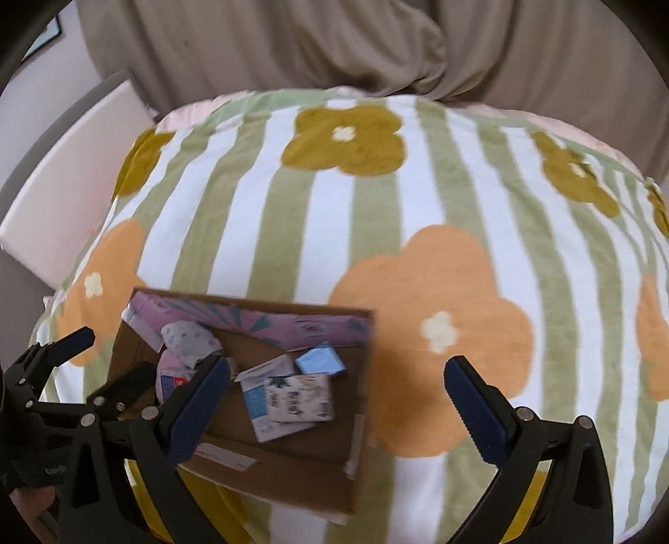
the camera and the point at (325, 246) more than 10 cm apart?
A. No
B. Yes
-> B
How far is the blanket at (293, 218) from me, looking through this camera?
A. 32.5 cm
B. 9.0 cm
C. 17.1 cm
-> A
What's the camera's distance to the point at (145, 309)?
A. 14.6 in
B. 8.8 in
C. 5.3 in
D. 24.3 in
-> B
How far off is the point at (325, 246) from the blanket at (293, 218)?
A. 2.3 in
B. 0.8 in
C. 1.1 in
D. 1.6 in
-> A
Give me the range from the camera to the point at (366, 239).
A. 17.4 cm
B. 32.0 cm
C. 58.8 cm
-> B
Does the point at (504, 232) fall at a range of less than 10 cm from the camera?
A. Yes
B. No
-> B
